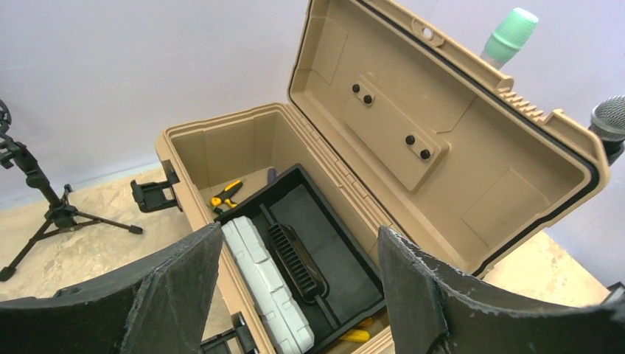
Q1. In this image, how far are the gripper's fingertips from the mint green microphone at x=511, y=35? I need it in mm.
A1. 441 millimeters.

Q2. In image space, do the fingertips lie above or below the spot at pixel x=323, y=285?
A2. Above.

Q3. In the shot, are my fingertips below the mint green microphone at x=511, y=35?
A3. Yes.

